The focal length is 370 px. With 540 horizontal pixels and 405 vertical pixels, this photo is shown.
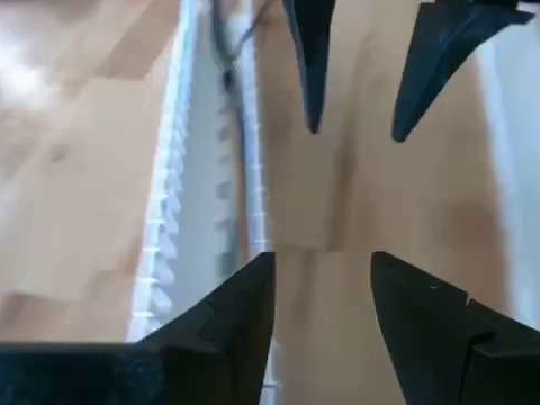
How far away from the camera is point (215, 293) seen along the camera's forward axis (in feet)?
0.253

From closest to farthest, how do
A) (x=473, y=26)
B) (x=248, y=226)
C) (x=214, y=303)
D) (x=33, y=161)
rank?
(x=214, y=303)
(x=473, y=26)
(x=248, y=226)
(x=33, y=161)

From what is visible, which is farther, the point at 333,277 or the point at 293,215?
the point at 293,215

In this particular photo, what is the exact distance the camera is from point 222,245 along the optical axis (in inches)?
8.34

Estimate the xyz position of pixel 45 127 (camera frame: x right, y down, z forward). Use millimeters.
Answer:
(-166, -55, 277)

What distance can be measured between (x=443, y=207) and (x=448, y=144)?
5.6 centimetres

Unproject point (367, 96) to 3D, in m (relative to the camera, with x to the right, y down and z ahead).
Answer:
(0.076, -0.083, 0.282)

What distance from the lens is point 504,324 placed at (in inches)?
2.39

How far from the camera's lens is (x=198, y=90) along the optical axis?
11.59 inches

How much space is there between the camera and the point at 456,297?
0.236ft

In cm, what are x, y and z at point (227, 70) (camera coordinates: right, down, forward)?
(-3.5, -11.1, 30.8)

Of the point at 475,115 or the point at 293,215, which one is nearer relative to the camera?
the point at 293,215

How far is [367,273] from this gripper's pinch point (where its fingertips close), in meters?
0.098

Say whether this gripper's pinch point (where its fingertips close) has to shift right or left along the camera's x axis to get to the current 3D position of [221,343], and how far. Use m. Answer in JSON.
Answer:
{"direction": "left", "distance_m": 0.023}

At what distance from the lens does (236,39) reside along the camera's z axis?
0.334 m

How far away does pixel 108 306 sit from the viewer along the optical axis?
194 millimetres

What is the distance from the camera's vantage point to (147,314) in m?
0.190

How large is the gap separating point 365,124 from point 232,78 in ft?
0.381

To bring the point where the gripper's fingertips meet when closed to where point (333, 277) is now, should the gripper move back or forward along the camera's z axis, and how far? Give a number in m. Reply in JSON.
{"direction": "forward", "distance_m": 0.088}

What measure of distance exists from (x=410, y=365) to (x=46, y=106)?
31.5 centimetres

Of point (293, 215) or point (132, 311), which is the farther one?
point (293, 215)

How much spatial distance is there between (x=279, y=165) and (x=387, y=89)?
0.384 ft

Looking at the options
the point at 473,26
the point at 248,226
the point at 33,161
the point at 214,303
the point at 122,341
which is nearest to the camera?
the point at 214,303

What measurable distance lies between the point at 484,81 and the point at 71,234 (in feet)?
1.057

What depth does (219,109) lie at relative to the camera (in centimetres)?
28.0

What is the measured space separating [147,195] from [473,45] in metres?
0.198

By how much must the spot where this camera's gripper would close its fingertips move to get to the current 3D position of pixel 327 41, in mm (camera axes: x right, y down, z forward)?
(11, -93, 55)
